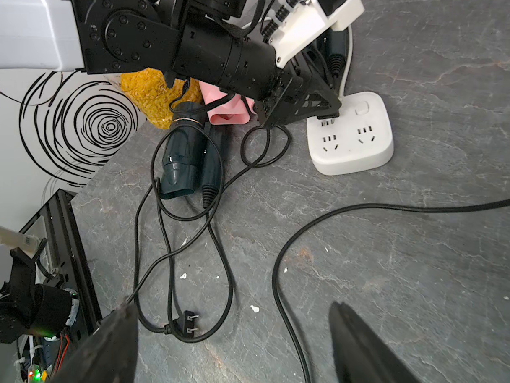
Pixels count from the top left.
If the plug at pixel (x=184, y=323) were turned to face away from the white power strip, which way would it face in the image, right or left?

Left

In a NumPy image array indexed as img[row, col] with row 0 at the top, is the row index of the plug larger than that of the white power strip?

Yes

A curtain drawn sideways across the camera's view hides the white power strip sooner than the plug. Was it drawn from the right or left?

Right

